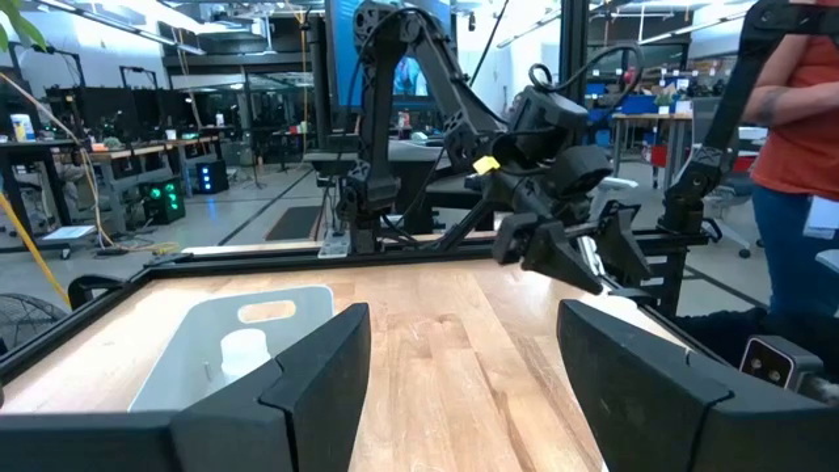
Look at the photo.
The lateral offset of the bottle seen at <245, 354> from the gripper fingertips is 6.1 inches left.
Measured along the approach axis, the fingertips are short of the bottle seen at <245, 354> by 7.6 inches.
